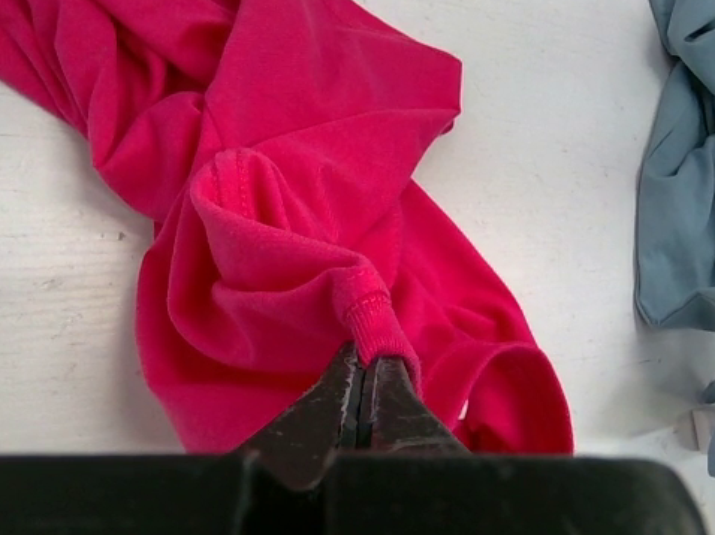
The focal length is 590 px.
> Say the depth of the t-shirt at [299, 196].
22.6 centimeters from the camera.
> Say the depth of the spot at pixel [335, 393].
10.6 centimeters from the camera.
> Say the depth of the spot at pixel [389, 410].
9.7 centimeters from the camera.
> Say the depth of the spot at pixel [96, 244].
23.8 centimeters from the camera.
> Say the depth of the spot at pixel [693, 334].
40.6 centimeters from the camera.
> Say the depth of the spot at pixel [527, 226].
34.9 centimeters from the camera.
